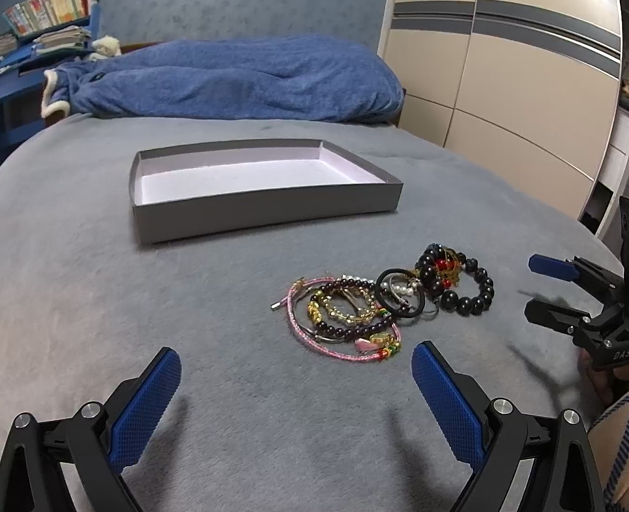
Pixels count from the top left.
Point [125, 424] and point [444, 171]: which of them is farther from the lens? point [444, 171]
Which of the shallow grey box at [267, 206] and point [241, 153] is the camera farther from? point [241, 153]
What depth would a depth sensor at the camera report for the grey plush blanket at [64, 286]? 150 mm
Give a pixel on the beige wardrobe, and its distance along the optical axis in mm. [506, 77], 981 mm
